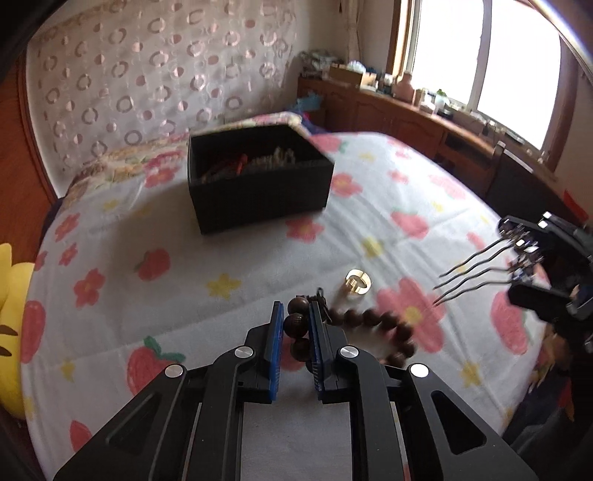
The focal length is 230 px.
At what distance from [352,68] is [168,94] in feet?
4.831

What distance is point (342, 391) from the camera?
0.210 feet

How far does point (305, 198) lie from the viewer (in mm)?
213

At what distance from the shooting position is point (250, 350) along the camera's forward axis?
3.14 inches

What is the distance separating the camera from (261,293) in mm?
165

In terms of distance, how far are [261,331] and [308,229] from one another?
13.1 cm

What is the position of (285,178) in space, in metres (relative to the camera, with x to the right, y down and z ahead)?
(-0.009, -0.062, 0.186)

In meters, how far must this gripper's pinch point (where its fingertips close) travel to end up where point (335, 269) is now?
0.066

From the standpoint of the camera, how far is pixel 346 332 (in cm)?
14.7

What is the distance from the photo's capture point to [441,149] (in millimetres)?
1025

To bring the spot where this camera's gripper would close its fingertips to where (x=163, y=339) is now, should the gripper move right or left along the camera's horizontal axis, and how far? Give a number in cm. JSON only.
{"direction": "left", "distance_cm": 9.3}

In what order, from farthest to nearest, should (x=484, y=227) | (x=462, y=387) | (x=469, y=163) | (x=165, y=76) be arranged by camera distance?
(x=165, y=76) > (x=469, y=163) > (x=484, y=227) > (x=462, y=387)

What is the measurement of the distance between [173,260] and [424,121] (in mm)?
1447

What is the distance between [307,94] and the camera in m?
1.773

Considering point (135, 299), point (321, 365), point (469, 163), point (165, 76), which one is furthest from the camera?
point (165, 76)

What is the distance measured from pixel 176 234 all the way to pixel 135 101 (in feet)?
6.270

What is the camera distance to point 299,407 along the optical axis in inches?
4.44

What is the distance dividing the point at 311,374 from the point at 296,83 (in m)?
2.385

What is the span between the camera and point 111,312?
13.6 cm

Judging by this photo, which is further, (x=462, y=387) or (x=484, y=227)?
(x=484, y=227)

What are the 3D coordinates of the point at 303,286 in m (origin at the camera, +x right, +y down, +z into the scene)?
(0.005, 0.026, 0.171)

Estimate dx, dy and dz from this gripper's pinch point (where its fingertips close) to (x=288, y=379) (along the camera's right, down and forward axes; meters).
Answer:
(-0.004, 0.044, -0.006)

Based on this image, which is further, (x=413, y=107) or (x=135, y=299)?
(x=413, y=107)

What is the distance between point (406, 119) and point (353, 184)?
50.91 inches

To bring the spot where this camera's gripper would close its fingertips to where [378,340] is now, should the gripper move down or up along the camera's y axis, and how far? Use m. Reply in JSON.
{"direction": "down", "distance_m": 0.028}

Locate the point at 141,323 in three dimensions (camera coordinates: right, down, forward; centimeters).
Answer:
(-11.6, 5.4, 13.6)

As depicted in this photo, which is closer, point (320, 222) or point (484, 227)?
point (320, 222)
